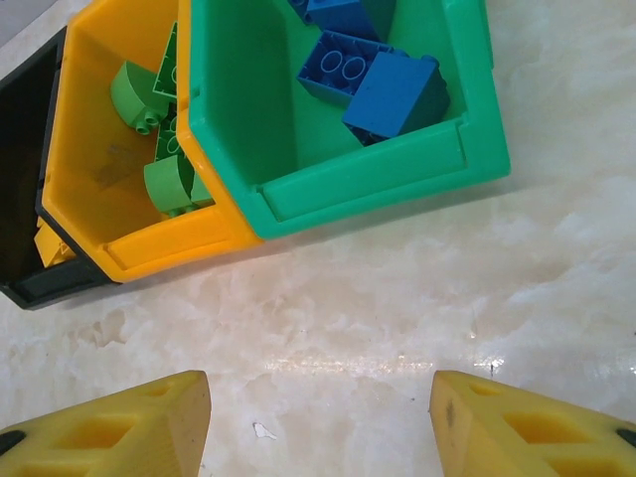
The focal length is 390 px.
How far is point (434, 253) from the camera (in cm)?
18.7
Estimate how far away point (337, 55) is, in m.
0.213
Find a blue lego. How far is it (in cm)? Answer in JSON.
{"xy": [400, 98], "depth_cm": 17.4}
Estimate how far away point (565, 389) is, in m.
0.150
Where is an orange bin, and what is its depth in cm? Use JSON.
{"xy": [95, 196], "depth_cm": 24.9}
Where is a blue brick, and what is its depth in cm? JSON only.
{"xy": [334, 70], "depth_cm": 20.9}
